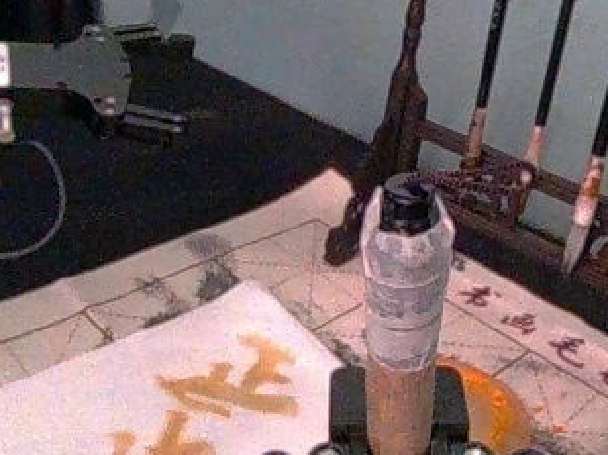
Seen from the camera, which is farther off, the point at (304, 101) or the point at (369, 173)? the point at (304, 101)
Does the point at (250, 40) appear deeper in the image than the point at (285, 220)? yes
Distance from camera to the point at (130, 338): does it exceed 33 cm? yes
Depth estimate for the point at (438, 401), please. ~15.2 cm
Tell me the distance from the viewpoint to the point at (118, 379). ~44.9 cm
